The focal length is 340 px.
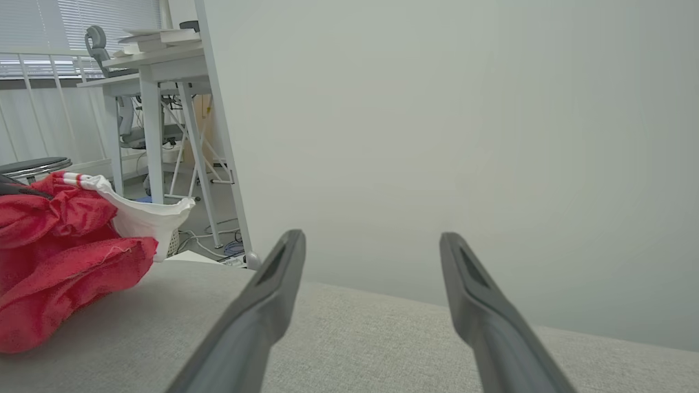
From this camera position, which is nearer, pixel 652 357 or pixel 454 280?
pixel 454 280

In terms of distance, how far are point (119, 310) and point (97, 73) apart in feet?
10.147

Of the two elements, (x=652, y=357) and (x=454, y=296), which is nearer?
(x=454, y=296)

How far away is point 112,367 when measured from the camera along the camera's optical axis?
1.050ft

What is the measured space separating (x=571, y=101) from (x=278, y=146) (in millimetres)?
523

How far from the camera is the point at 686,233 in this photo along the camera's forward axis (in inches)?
16.68

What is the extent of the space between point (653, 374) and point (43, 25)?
3580 mm

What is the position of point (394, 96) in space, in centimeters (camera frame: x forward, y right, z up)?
(56.3, 7.5, 16.5)

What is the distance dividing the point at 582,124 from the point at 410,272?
374 mm

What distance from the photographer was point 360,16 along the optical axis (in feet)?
1.814

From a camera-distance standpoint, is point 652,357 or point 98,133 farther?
point 98,133

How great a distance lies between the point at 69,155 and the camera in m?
2.651

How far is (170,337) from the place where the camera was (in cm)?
35.6

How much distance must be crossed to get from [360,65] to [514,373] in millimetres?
574

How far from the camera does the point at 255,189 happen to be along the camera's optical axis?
30.87 inches

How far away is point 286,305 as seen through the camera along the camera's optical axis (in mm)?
86

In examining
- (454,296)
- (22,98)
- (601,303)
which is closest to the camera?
(454,296)

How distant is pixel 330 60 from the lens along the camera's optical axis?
59.9 cm

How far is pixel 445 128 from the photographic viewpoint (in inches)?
21.17

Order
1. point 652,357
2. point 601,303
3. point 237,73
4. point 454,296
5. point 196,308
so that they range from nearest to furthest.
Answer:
point 454,296
point 652,357
point 196,308
point 601,303
point 237,73

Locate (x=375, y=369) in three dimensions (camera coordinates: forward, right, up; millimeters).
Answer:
(287, 23, -152)

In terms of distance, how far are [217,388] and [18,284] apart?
1.237ft

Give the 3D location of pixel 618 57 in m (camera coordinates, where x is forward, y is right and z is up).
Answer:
(0.410, 0.339, 0.176)
